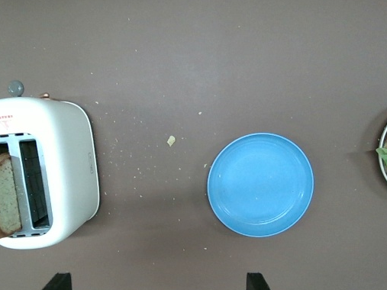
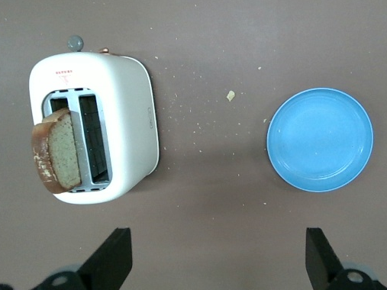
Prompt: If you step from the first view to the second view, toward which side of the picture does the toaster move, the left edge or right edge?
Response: Right edge

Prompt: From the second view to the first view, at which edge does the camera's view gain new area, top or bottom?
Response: Top

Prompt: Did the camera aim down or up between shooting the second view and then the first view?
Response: Up

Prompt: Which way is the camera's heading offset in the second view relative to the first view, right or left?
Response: Left

